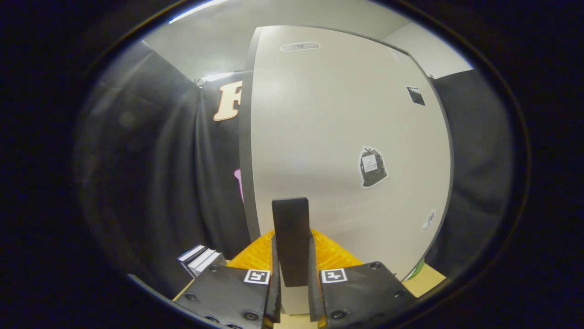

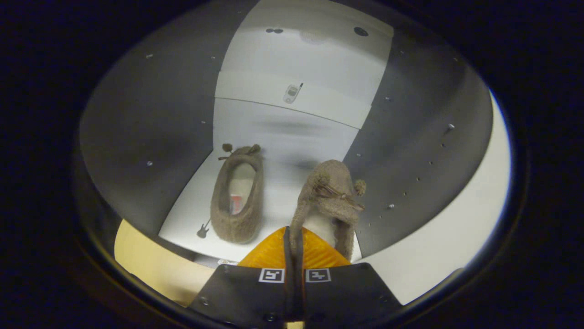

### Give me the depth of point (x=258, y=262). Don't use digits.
eight centimetres

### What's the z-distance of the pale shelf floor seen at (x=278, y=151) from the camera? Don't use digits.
thirty-seven centimetres

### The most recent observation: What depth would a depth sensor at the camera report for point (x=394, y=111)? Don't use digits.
twenty-one centimetres

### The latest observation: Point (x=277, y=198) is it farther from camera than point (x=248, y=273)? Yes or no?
yes

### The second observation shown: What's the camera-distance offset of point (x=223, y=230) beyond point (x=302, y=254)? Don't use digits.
six centimetres

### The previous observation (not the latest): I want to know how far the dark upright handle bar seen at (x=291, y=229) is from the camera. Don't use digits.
eleven centimetres

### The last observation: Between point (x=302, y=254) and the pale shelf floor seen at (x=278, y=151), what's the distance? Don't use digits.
thirty centimetres

